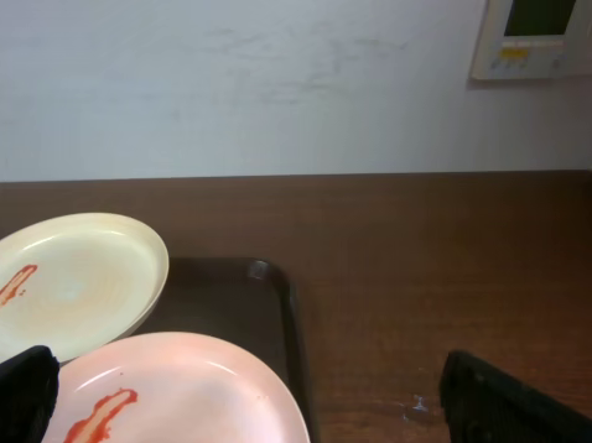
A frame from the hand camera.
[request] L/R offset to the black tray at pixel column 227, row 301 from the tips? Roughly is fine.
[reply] 2 centimetres to the left
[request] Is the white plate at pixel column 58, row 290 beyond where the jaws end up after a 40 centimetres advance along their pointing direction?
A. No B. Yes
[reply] A
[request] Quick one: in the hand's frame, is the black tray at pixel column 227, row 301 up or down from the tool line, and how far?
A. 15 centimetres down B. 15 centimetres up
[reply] A
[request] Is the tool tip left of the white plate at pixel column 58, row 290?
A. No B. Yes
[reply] A
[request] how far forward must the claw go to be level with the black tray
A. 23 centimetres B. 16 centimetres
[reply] A
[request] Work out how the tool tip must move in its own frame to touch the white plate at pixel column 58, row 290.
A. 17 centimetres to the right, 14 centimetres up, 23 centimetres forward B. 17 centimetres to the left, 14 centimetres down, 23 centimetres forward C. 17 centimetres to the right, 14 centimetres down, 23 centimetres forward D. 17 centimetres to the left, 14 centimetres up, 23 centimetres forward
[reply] B
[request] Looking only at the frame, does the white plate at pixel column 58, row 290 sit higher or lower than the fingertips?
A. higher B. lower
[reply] A
